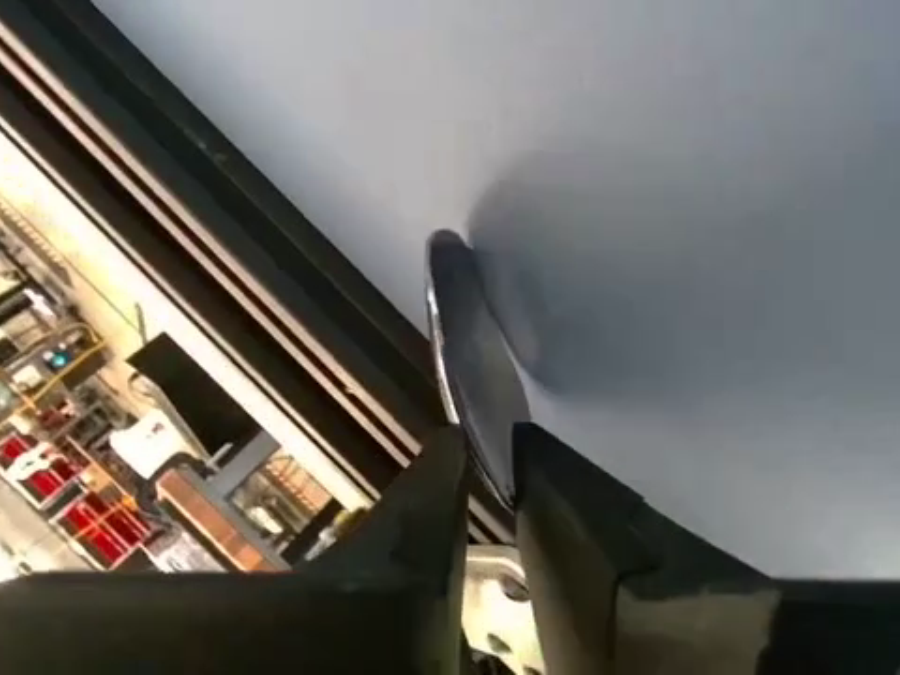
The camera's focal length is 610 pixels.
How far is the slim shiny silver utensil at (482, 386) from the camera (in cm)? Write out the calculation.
True span ≈ 4.4 cm
Endpoints: (435, 234), (515, 492)
Span in pixels = √((515 - 435)² + (492 - 234)²) = 270 px
Depth = focal length · true span / span in pixels = 610 · 4.4 / 270 = 9.9 cm
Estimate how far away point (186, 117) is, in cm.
13.7
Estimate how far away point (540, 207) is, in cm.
8.9
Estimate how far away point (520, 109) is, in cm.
8.0
